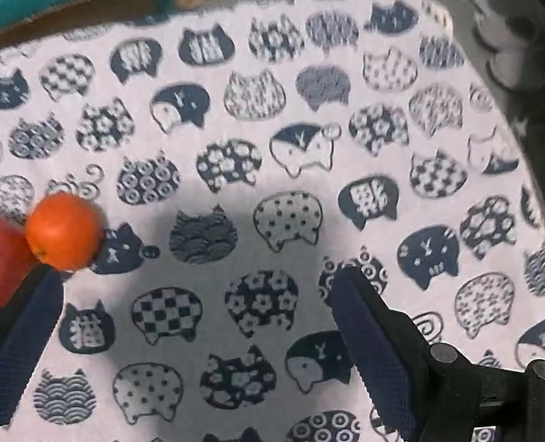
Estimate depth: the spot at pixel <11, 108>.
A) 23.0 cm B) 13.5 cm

A) 23.0 cm

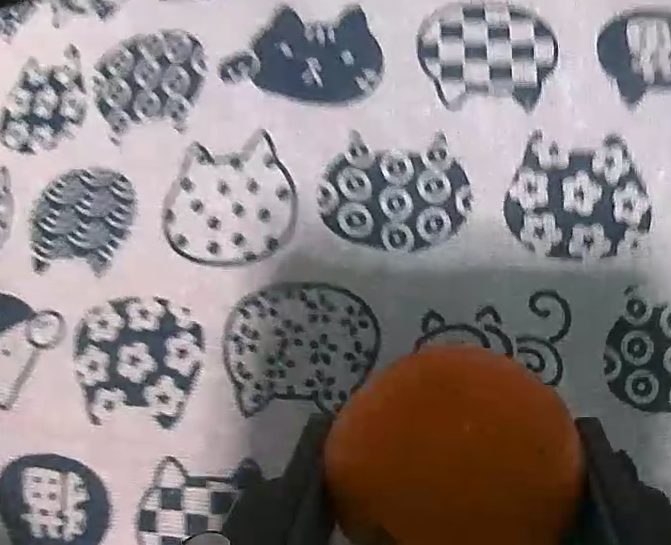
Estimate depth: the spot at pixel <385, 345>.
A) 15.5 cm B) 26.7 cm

A) 15.5 cm

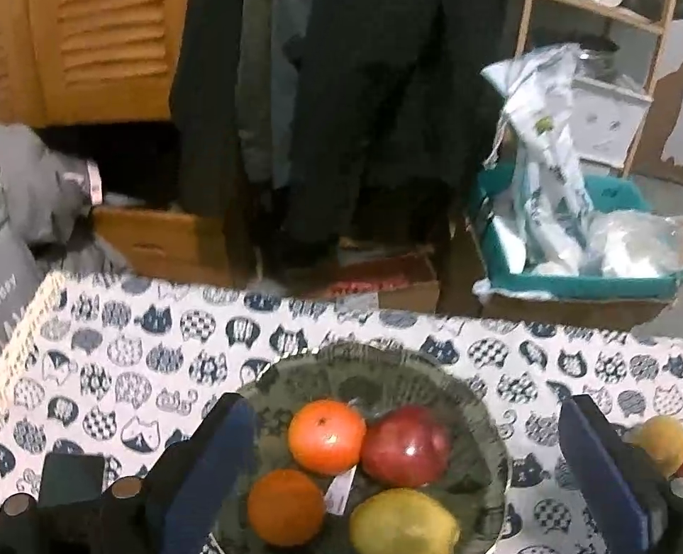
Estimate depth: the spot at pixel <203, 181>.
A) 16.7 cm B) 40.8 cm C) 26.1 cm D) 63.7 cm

D) 63.7 cm

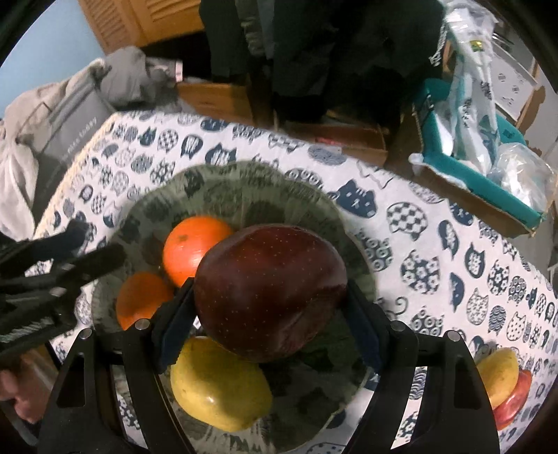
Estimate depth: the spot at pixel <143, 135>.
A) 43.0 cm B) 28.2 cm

B) 28.2 cm

